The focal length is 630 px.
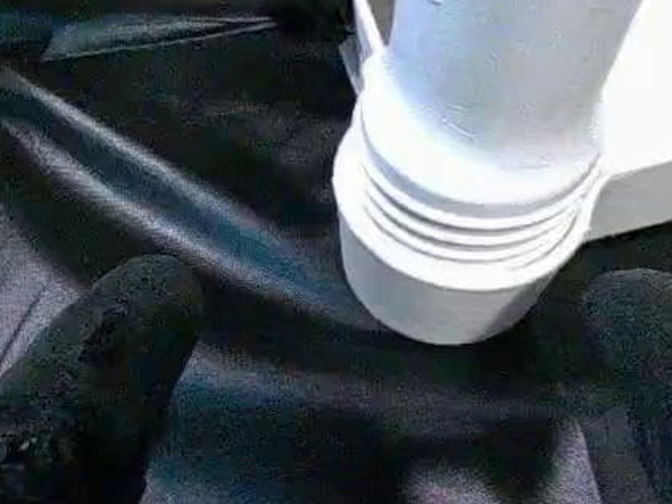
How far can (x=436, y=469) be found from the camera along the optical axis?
14.6 cm

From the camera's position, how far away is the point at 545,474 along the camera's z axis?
0.14 metres

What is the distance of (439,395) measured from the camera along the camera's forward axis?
154 mm

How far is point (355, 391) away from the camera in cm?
15.6

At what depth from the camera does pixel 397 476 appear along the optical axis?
0.477 feet

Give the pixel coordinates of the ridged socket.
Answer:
(469, 231)
